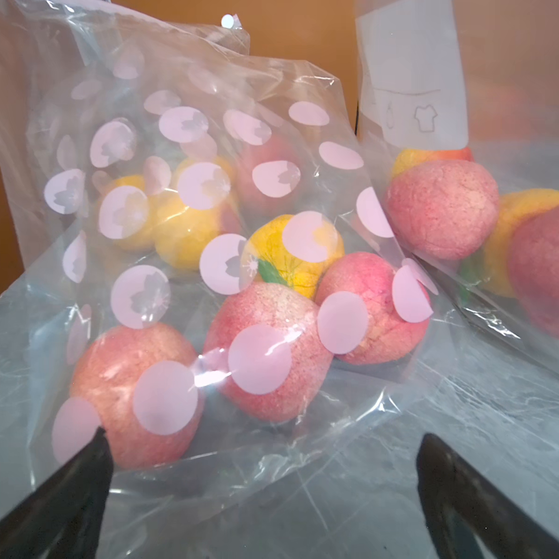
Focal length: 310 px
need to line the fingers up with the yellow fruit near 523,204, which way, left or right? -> I'd say right.
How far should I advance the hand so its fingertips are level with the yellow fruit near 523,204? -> Looks like 12.4 centimetres.
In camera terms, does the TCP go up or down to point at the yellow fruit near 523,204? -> Up, toward the yellow fruit near 523,204.
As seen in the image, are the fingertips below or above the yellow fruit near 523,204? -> The fingertips appear below the yellow fruit near 523,204 in the image.
